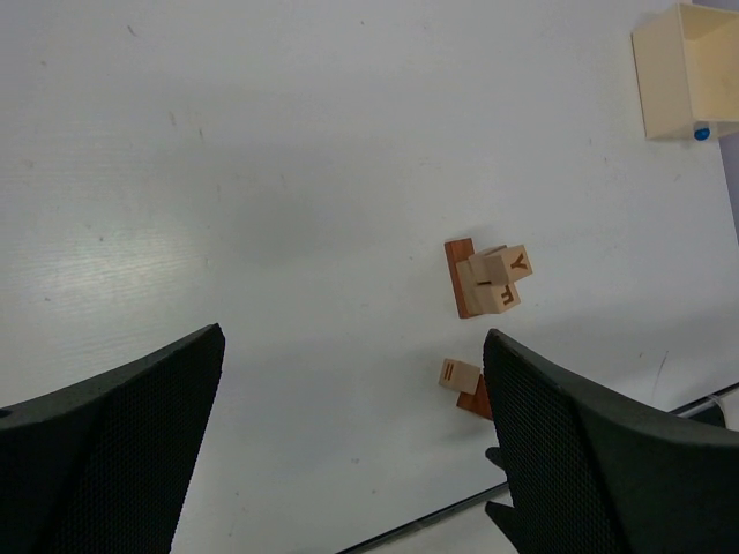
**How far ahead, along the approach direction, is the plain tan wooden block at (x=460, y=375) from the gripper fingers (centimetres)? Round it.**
15

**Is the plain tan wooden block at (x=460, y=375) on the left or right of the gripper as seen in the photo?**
right

